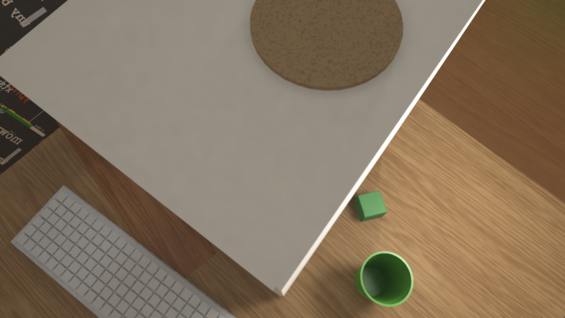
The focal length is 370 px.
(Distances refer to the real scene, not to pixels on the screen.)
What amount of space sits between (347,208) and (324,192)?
0.502 m

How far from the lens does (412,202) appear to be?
69.7 cm

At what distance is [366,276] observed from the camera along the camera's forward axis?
64.6cm

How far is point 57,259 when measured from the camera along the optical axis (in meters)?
0.649

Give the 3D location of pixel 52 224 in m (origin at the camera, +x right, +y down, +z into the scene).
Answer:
(-0.423, 0.121, 0.672)

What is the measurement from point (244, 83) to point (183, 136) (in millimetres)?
51

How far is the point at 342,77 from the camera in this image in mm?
230

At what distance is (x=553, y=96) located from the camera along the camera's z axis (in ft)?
4.796

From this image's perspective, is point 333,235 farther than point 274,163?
Yes

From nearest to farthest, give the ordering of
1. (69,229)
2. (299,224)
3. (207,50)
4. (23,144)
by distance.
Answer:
1. (299,224)
2. (207,50)
3. (69,229)
4. (23,144)

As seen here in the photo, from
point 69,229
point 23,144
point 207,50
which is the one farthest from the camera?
point 23,144

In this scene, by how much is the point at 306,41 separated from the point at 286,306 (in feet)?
1.687

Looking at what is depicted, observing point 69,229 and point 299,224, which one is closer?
point 299,224

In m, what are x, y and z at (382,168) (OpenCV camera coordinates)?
(0.197, 0.019, 0.722)

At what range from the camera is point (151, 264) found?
0.643m

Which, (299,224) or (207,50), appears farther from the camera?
(207,50)

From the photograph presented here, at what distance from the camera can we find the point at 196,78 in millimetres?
235

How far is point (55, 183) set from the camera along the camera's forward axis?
0.715 meters

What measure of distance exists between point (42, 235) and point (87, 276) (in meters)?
0.119

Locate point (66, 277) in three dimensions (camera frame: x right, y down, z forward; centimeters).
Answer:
(-37.5, 20.6, 63.5)

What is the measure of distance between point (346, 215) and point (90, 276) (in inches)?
18.41

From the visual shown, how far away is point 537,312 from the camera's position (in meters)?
0.627

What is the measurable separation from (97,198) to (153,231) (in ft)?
0.436
